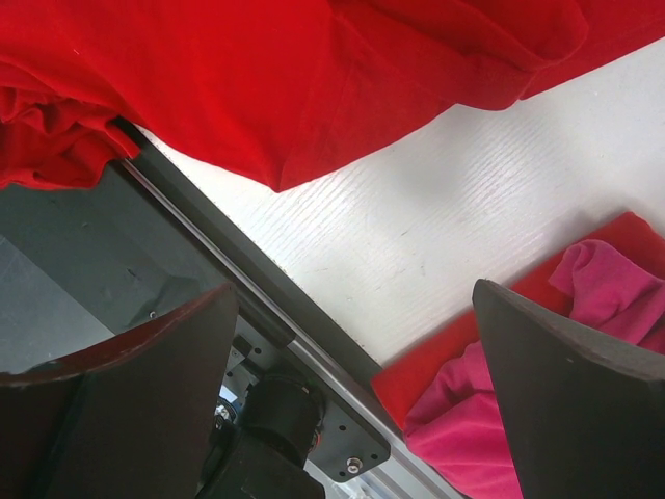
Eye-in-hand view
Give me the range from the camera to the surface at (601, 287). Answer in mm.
Roughly 218 mm
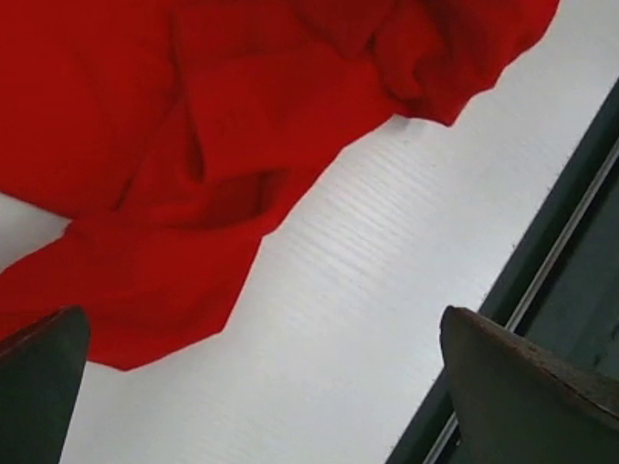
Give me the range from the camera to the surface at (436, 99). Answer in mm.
Roughly 331 mm
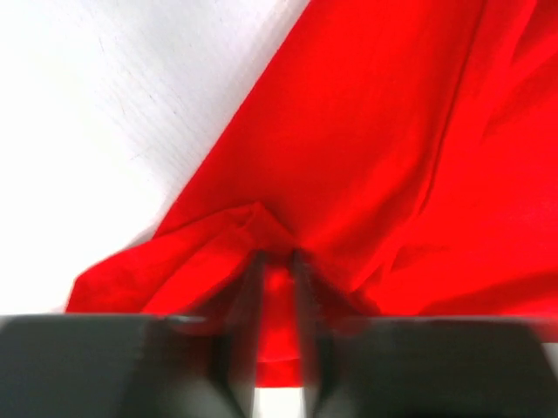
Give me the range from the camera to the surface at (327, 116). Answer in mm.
Roughly 114 mm
